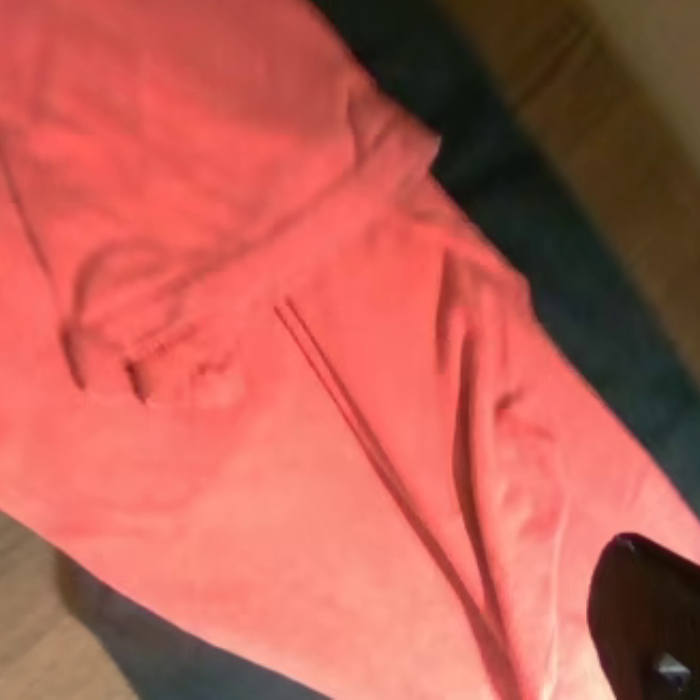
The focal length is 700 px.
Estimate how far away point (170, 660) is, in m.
0.234
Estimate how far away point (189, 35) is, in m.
0.247
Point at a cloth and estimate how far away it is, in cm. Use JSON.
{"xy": [24, 219], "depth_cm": 22.3}
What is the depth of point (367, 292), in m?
0.253
